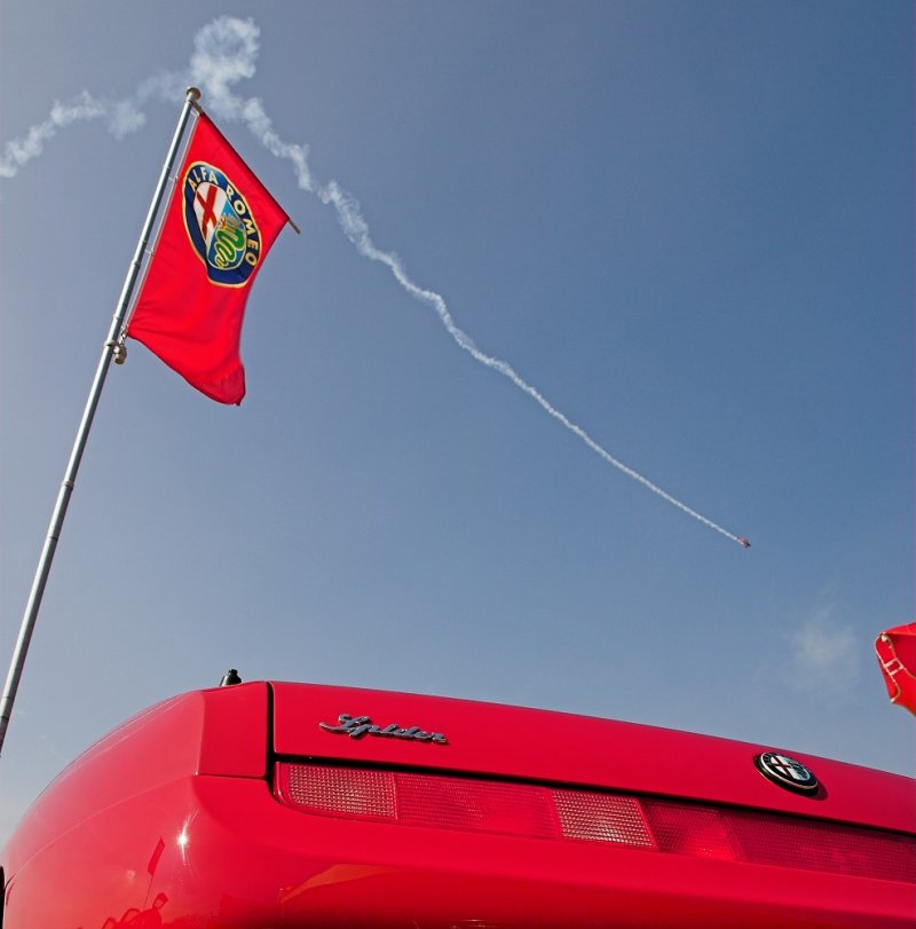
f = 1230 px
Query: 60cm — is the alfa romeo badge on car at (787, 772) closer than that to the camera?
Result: No
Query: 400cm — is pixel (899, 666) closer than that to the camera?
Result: Yes
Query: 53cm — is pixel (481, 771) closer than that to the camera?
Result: No
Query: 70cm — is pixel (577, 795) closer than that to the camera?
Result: No
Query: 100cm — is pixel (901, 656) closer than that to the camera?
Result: No
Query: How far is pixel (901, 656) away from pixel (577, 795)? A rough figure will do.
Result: My estimate is 84cm.
